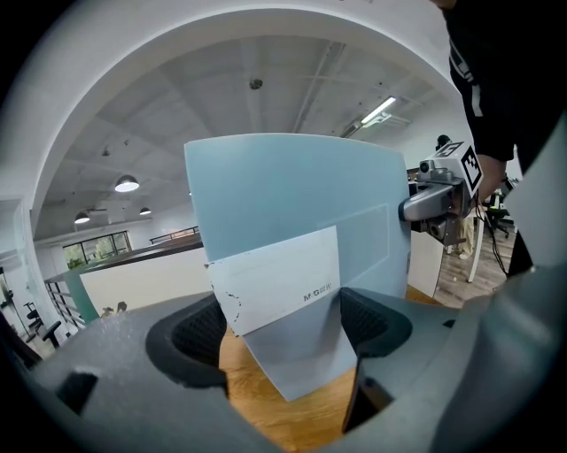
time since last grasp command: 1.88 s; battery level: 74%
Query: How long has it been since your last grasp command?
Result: It has been 1.88 s since my last grasp command.
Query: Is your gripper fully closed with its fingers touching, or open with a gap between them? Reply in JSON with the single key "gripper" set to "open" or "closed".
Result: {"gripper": "open"}
Query: How far from the spot at x=291, y=102 is the spot at x=180, y=183? (Unit: millimeters)
Result: 5032 millimetres
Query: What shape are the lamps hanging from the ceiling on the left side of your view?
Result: Dome-shaped
Query: For the spot at x=252, y=304 and the spot at x=291, y=102, which is farther from the camera?
Result: the spot at x=291, y=102
Query: Looking from the camera, how much further away is the spot at x=180, y=183 than the spot located at x=279, y=283? (Unit: millimeters)
Result: 4518 millimetres
Query: In three-dimensional space, how far apart are the spot located at x=279, y=283 and the spot at x=313, y=300? (Unit: millimeters)
Result: 29 millimetres
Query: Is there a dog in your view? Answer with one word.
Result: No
